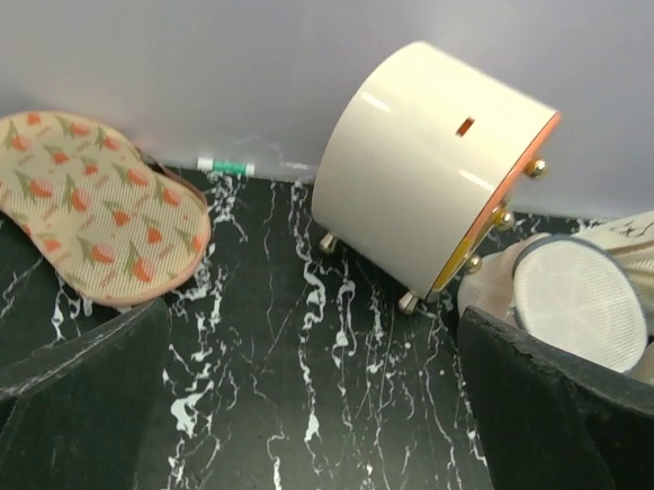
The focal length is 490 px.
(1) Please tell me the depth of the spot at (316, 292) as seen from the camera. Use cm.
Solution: 58.8 centimetres
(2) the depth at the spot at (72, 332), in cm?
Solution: 48.6 centimetres
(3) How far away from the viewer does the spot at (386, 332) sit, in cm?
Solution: 57.5 centimetres
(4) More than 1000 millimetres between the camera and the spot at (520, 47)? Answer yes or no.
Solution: no
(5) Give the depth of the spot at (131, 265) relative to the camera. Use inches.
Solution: 19.8 inches
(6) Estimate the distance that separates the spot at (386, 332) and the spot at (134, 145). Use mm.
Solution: 428 millimetres
